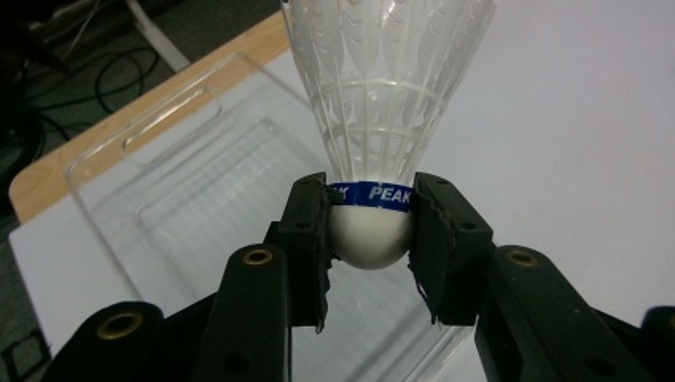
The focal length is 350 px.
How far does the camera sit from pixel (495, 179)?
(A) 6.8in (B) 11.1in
(B) 11.1in
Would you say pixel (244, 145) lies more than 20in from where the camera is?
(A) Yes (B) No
(B) No
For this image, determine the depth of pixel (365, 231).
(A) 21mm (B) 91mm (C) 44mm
(B) 91mm
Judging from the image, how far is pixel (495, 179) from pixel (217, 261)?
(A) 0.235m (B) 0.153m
(A) 0.235m
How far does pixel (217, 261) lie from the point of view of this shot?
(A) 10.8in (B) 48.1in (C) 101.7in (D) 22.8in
(A) 10.8in
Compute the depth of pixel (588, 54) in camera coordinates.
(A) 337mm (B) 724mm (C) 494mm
(A) 337mm
